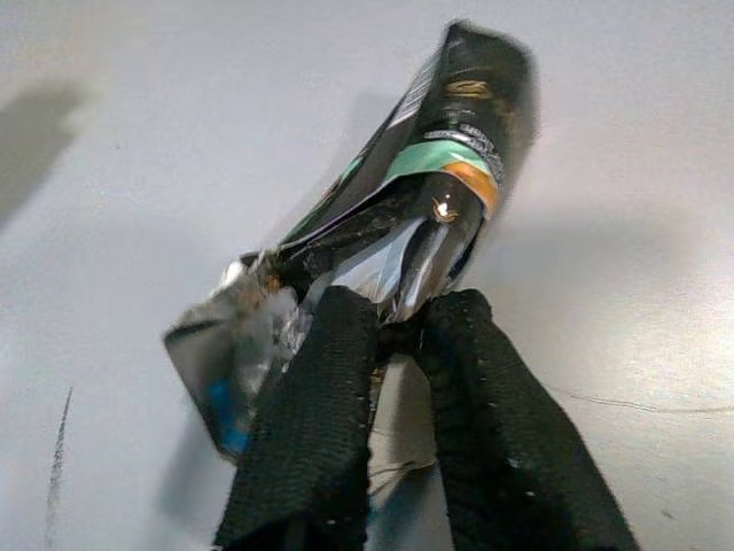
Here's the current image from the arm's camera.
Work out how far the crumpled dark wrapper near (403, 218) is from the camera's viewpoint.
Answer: 0.105 metres
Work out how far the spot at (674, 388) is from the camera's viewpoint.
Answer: 0.097 metres
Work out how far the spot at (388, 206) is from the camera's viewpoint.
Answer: 0.110 metres
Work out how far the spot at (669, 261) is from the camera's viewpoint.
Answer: 0.111 metres
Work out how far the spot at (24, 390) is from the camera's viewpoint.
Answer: 0.128 metres
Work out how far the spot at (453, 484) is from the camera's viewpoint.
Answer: 0.071 metres
